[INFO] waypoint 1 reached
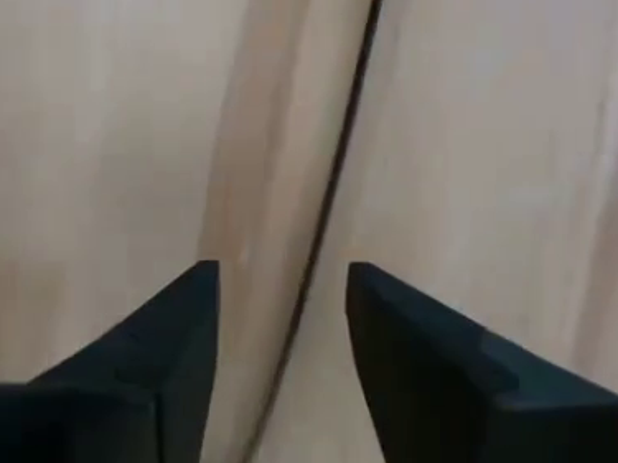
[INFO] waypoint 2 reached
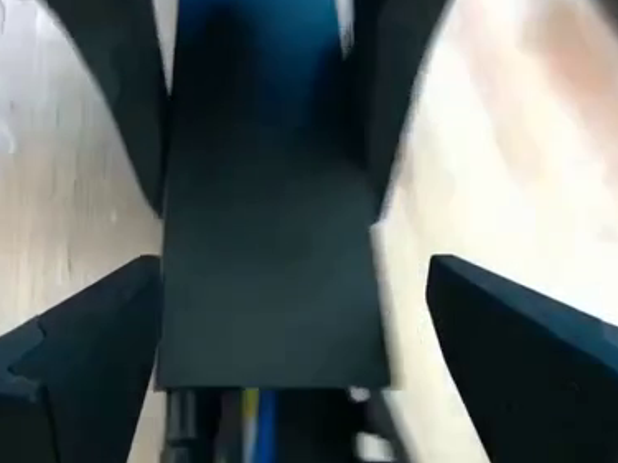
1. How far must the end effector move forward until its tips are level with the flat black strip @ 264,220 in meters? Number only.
0.019
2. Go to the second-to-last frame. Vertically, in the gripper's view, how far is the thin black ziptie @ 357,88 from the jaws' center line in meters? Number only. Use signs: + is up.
0.035
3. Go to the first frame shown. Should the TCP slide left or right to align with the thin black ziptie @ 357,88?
right
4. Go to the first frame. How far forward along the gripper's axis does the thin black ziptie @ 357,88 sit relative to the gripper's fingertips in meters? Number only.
0.032
